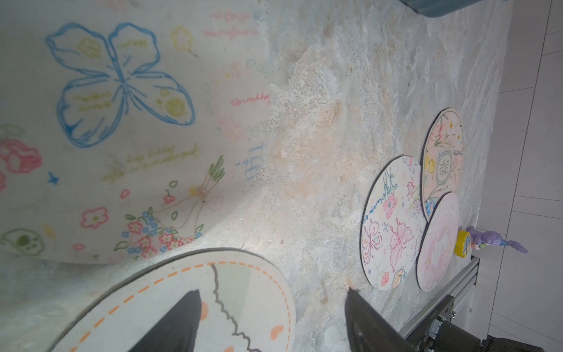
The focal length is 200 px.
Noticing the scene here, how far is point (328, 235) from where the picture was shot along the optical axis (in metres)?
0.197

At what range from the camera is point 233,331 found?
152 millimetres

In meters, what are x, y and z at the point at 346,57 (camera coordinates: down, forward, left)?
(-0.104, 0.176, -0.063)

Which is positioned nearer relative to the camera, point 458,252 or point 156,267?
point 156,267

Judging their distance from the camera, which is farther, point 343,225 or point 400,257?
point 400,257

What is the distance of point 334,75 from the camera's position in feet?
0.560

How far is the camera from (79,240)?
9.7 cm

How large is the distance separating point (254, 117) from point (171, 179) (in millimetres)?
65

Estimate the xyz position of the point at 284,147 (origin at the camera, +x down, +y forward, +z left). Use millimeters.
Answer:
(-24, 153, -6)

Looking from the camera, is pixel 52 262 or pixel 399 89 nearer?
pixel 52 262

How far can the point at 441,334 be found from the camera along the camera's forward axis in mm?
374

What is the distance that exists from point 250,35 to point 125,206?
0.121 meters

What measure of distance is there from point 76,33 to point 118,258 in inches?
4.02

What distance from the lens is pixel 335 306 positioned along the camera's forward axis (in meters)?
0.218

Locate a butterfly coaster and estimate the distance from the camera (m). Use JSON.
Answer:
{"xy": [121, 121], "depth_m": 0.099}

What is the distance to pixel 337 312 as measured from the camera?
0.729 feet

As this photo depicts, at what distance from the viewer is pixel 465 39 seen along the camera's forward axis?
304 mm

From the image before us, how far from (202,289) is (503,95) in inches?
27.79
